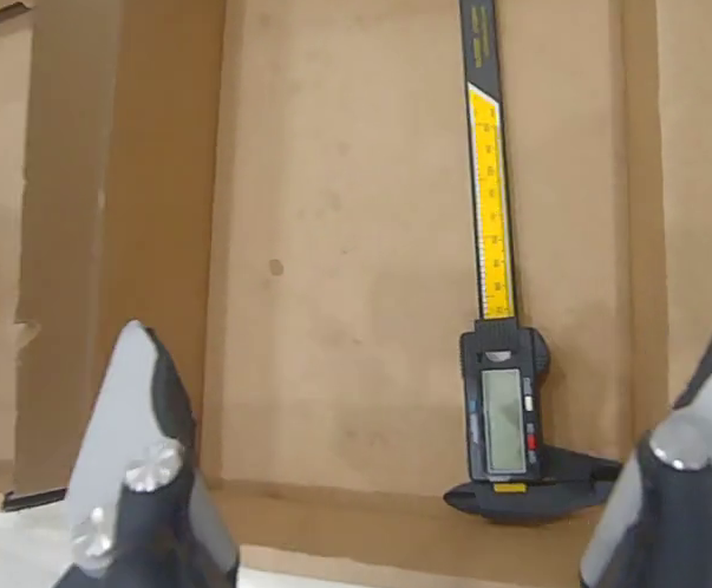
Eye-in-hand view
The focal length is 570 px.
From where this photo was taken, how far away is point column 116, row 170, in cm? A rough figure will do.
roughly 25 cm
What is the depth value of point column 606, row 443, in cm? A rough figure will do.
roughly 21 cm
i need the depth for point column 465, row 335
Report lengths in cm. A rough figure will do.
roughly 22 cm
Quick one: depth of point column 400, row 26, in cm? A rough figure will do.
roughly 27 cm
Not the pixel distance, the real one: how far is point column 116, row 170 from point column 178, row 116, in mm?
roughly 49 mm
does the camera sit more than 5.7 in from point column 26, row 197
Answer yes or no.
yes
